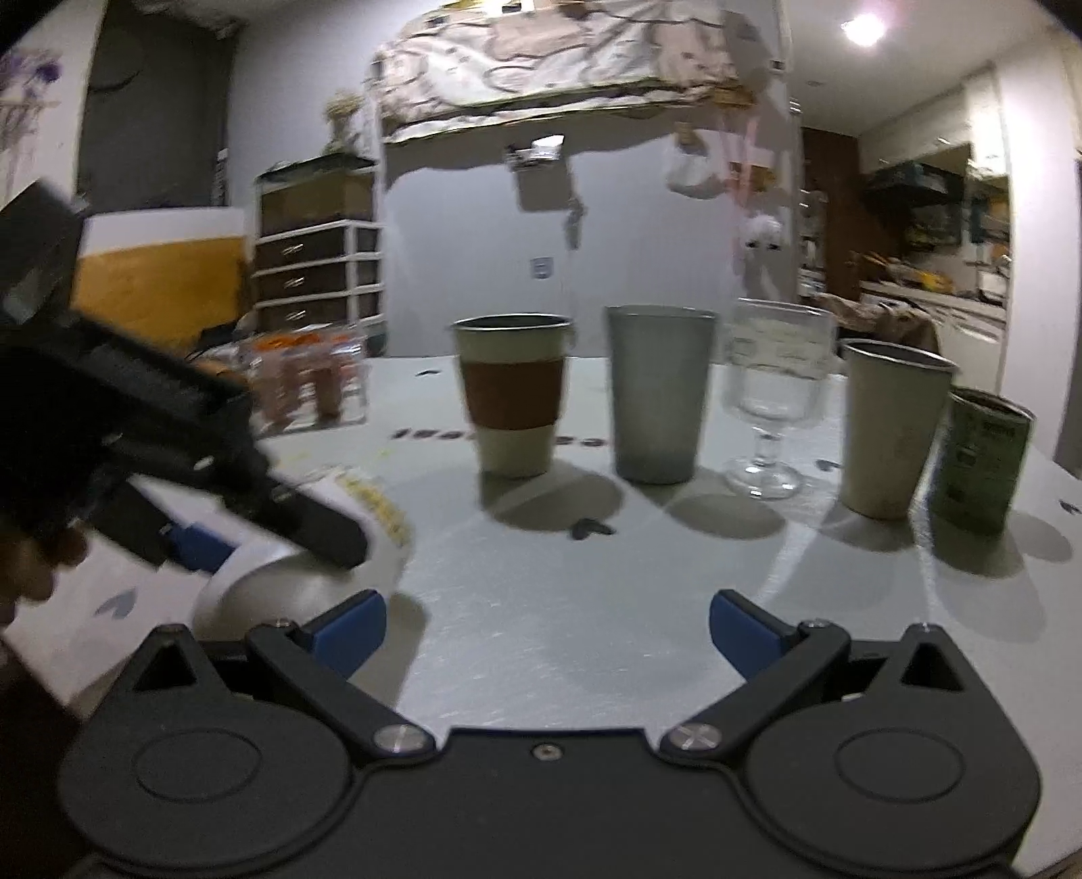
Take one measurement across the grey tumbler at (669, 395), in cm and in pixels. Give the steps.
Actual size ≈ 6.1 cm
Edges: (611, 395), (706, 395)
Size in pixels = 706 − 611 = 95 px
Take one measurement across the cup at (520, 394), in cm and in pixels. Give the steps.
Actual size ≈ 6.3 cm
Edges: (466, 402), (562, 389)
Size in pixels = √((562 − 466)² + (402 − 389)²) = 97 px
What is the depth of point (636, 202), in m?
1.128
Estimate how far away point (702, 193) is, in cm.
108.1
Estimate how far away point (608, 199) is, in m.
1.137
